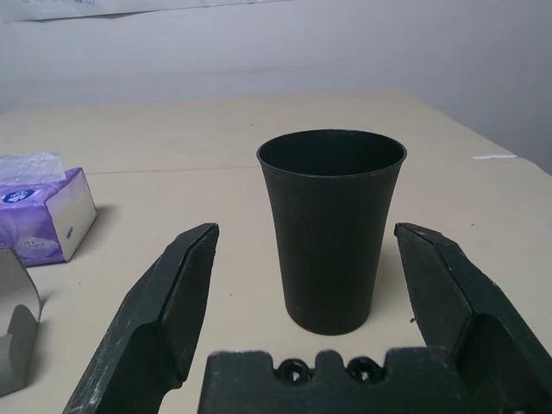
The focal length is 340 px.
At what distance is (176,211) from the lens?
39.0cm

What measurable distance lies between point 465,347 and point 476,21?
54.84 inches

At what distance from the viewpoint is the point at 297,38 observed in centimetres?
111.5

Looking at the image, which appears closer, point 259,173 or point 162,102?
point 259,173

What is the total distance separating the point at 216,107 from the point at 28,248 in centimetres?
71.4

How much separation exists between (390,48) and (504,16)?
392mm

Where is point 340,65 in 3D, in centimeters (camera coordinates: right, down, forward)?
(23.1, -48.6, 115.6)

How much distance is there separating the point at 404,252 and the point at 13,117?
1.212 m

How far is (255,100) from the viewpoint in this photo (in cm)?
99.8

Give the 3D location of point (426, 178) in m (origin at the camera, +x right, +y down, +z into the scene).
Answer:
(0.198, -0.039, 0.436)

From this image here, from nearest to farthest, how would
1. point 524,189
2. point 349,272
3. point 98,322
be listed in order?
point 349,272 → point 98,322 → point 524,189

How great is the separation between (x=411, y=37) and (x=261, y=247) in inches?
44.31

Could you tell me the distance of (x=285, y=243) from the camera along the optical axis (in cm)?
20.6

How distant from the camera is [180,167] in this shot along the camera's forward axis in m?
0.523

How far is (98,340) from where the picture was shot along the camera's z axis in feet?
0.750

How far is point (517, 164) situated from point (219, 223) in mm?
411

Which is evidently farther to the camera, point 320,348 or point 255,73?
point 255,73

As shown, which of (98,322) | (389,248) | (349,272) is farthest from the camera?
(389,248)

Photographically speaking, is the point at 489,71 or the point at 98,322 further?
the point at 489,71

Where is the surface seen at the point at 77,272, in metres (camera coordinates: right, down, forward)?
(-0.171, 0.057, 0.296)

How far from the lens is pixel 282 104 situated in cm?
92.0

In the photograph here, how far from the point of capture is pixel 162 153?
1.943ft

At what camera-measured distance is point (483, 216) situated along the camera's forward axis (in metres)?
0.344
